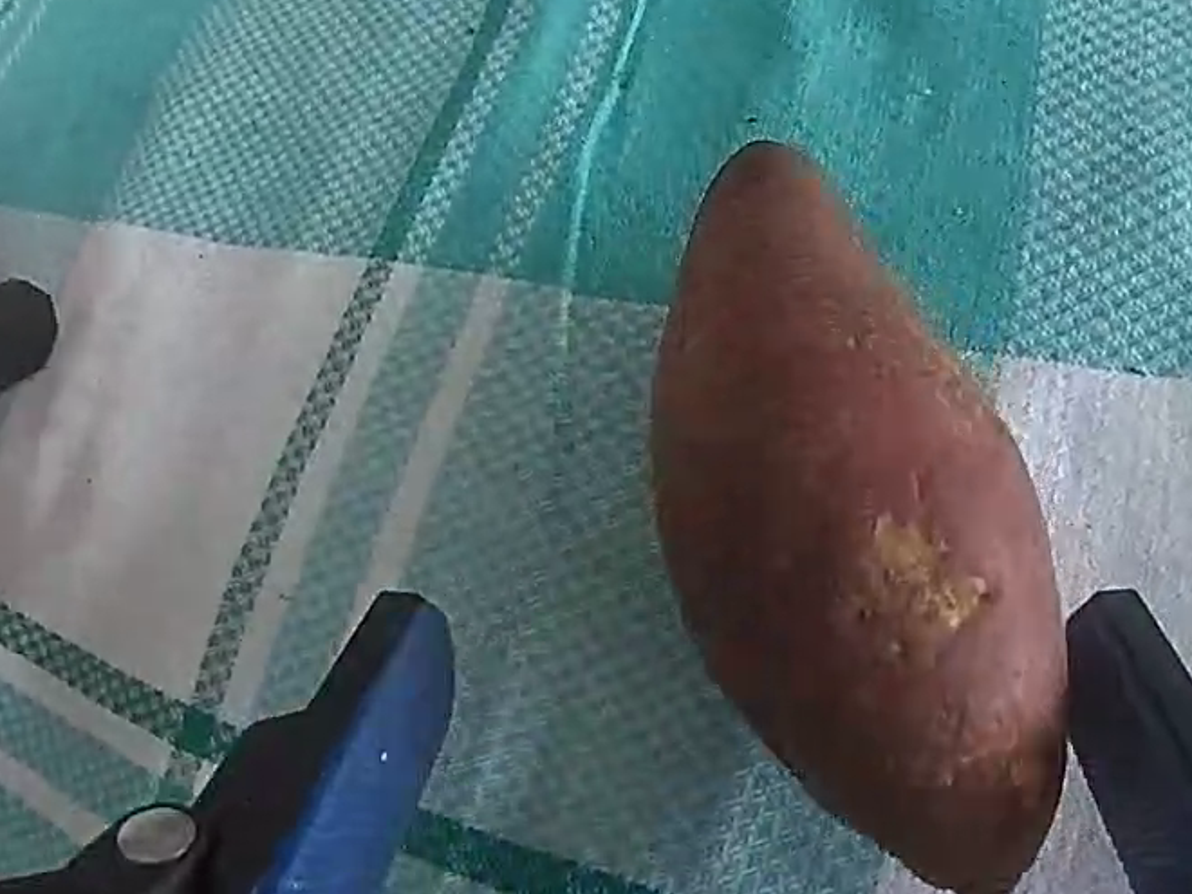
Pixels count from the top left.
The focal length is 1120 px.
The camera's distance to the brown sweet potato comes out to 9.6 cm.
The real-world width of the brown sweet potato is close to 3.5 cm.
